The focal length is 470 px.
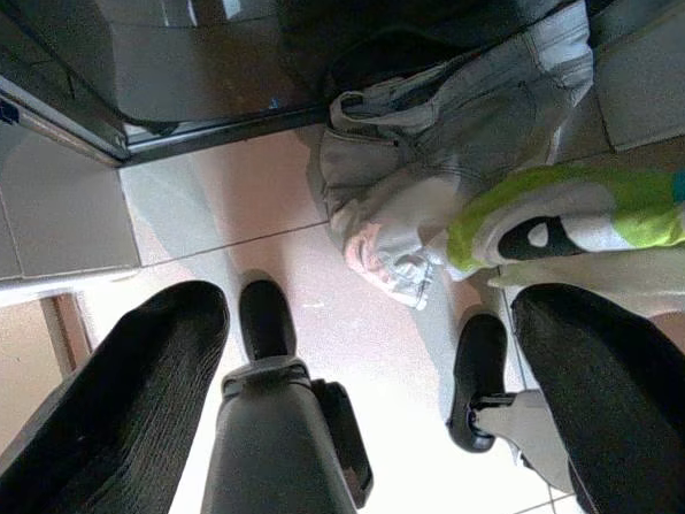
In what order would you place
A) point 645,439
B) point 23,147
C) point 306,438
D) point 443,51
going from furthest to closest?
point 443,51 > point 23,147 > point 306,438 > point 645,439

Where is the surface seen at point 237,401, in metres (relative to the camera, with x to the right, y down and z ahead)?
(-0.064, 0.089, 0.285)

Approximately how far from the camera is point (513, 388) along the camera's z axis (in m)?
0.688

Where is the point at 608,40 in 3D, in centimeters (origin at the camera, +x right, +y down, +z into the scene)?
(35.2, -28.6, 61.8)

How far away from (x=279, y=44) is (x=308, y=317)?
1.149 feet

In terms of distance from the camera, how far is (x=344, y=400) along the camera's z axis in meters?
0.308

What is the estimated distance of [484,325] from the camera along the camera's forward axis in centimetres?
65.4

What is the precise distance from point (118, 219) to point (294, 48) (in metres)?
0.298

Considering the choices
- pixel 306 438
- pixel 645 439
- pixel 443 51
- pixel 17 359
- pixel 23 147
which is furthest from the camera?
pixel 443 51

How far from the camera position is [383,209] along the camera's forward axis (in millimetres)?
540

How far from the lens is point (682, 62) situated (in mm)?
538

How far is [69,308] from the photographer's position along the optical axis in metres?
0.593

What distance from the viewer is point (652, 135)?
612 mm

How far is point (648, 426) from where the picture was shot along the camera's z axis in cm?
6.5

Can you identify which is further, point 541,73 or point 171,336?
point 541,73

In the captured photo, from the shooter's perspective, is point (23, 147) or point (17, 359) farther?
point (17, 359)

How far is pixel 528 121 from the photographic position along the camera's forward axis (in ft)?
1.809

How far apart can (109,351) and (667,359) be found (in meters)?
0.082

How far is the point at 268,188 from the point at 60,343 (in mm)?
325

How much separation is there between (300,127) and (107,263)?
29.1cm

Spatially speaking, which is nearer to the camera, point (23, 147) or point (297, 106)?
point (23, 147)

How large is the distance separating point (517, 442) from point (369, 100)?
435 millimetres

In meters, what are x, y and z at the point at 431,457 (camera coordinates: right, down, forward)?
(0.127, 0.286, 0.668)
